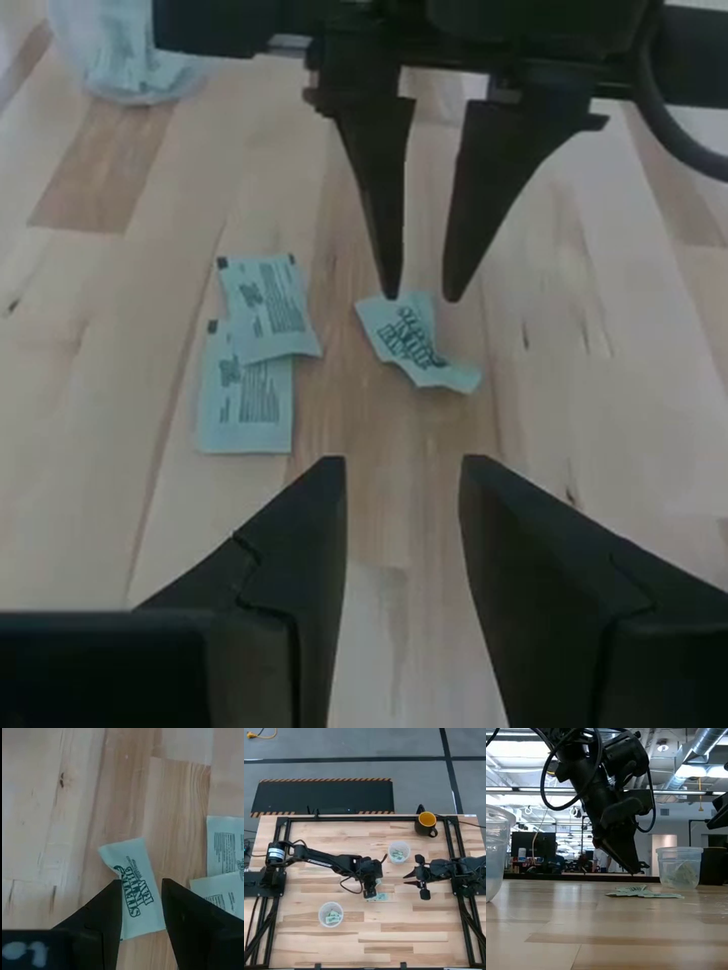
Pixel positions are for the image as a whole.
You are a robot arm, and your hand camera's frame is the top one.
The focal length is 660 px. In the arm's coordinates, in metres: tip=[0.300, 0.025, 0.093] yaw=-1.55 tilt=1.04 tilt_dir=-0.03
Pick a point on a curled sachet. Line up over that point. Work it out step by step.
Curled sachet: pixel (415, 338)
Where the gripper would land: (345, 659)
Gap right in the image ~ 0.029 m
Gap up in the image ~ 0.124 m
Image right, in the arm's axes = (cos(yaw), sin(yaw)) = (cos(-1.55), sin(-1.55)) = (0.021, -1.000)
Image up, in the arm's axes = (-sin(yaw), cos(yaw)) = (1.000, 0.021)
Move = gap right * image right + gap up * image up = 0.029 * (0.021, -1.000) + 0.124 * (1.000, 0.021) = (0.125, -0.026) m
New position = tip + move = (0.300, 0.025) + (0.125, -0.026) = (0.425, -0.001) m
Distance to move = sqrt(0.125**2 + (-0.026)**2) = 0.128 m
Lined up already (within 0.02 m)? 0.128 >= 0.02, so no
